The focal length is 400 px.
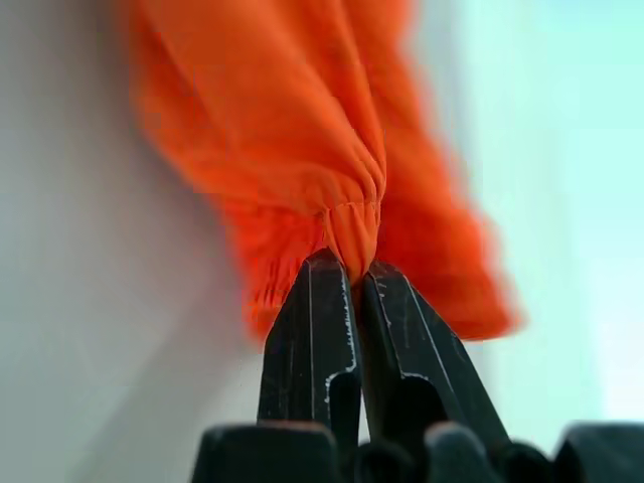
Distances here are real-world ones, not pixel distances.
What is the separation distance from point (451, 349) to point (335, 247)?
0.107 ft

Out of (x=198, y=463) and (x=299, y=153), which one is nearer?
(x=198, y=463)

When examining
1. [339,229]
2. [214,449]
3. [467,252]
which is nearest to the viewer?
[214,449]

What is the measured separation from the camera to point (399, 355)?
0.062 meters

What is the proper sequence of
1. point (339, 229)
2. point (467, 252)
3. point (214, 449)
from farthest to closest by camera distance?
point (467, 252)
point (339, 229)
point (214, 449)

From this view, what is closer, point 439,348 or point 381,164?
point 439,348

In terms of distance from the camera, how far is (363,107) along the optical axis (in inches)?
3.81

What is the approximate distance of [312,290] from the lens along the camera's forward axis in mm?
72

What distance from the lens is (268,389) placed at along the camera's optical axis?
58 mm

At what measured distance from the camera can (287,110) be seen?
9.2 cm

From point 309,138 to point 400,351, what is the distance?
53 millimetres

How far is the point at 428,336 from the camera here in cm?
6.6

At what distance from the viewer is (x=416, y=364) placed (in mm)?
61

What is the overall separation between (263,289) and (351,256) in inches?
1.73

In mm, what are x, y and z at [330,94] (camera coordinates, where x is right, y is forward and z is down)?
(3, 93, -34)

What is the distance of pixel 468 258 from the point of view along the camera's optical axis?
0.372 ft

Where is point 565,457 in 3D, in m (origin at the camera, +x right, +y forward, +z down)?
(0.030, 0.048, 0.026)

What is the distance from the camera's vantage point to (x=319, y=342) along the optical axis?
0.205 feet

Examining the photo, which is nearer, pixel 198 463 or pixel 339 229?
pixel 198 463

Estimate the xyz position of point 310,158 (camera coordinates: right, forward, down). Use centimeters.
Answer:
(-0.2, 9.3, -1.9)

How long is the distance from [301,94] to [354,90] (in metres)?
0.015
